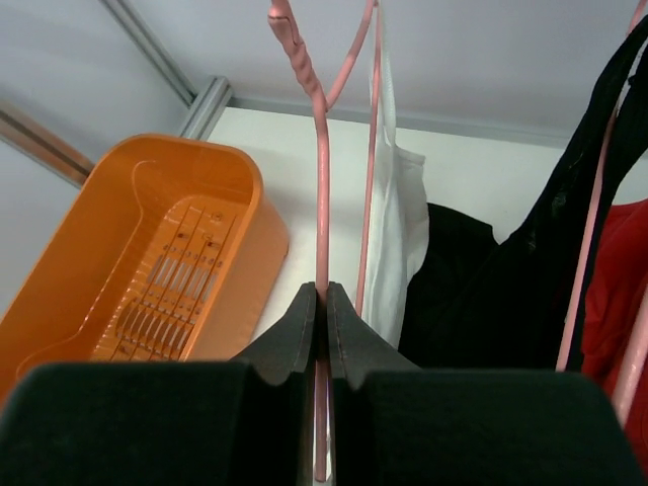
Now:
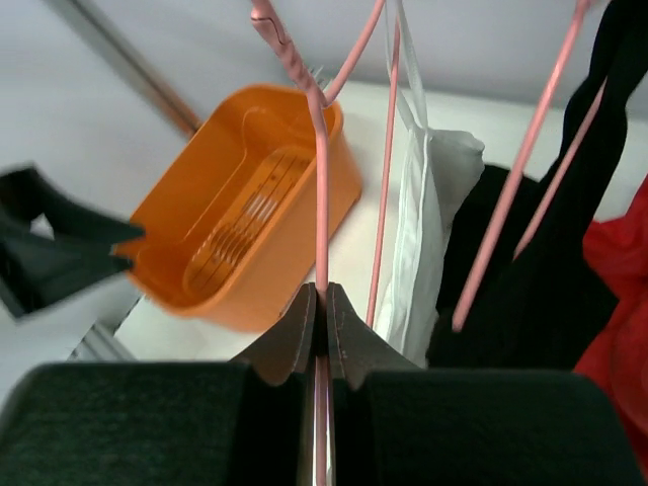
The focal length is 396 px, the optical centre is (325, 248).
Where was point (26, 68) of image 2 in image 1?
out of view
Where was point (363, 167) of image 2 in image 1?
[286, 213]
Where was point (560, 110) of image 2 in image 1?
[479, 138]
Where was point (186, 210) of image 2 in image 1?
[77, 297]
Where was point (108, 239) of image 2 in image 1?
out of view
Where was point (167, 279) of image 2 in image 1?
hidden
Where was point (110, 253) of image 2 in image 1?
out of view
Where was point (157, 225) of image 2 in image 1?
[39, 327]
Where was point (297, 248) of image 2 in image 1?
[230, 336]
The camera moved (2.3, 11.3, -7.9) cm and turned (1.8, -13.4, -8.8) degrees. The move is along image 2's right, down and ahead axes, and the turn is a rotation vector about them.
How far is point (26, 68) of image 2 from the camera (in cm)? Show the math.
In image 1: out of view, so can't triangulate
Depth by eye ≈ 57.2 cm
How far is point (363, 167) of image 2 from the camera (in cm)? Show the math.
In image 1: (286, 213)
Lens distortion: small
Without the rotation = (286, 213) rotated by (-1.8, 13.4, 8.8) degrees = (384, 227)
Disparity in y = 227 − 167 = 60 px
Pixels from centre = 227 − 248 = -21 px
Depth = (focal length × move down − pixels from centre × move ahead) ÷ disparity = (396 × 11.3 − (-21) × (-7.9)) ÷ 60 = (4474.8 − 165.9) ÷ 60 = 4308.9 ÷ 60 = 71.8 cm
